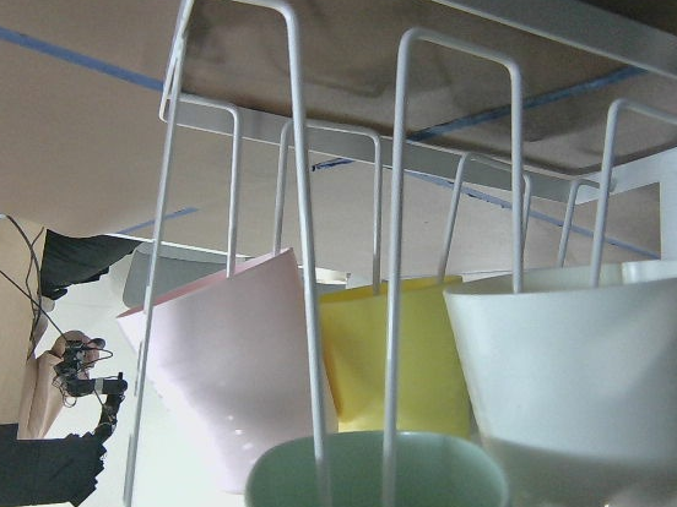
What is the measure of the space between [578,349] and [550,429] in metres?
0.023

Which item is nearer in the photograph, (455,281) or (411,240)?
(455,281)

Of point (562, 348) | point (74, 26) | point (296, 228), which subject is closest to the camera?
point (562, 348)

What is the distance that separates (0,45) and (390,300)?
0.178m

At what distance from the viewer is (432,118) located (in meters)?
0.256

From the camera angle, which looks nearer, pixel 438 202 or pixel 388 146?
pixel 388 146

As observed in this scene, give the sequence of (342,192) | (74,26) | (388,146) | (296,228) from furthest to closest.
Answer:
(296,228) → (342,192) → (388,146) → (74,26)

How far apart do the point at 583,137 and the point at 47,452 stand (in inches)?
46.49

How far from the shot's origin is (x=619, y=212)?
39.7cm

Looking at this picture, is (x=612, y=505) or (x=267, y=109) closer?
(x=612, y=505)

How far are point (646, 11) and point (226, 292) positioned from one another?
0.160 m

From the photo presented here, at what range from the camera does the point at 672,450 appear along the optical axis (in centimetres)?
13.8

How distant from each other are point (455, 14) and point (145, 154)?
223 millimetres

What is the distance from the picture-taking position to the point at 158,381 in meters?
0.213

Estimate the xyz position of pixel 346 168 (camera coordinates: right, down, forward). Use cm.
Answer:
(0.5, -5.0, 33.7)

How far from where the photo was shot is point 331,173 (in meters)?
0.350

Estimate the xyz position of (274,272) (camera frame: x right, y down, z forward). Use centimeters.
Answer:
(-2.4, 0.7, 21.6)

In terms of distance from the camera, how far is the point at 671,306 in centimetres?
13.4

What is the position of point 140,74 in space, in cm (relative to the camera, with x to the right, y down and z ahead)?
(-8.1, -7.3, 23.1)

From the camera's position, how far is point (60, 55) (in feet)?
0.719

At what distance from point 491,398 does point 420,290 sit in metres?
0.079

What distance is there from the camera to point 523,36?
18.4cm

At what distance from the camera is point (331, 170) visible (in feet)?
1.129
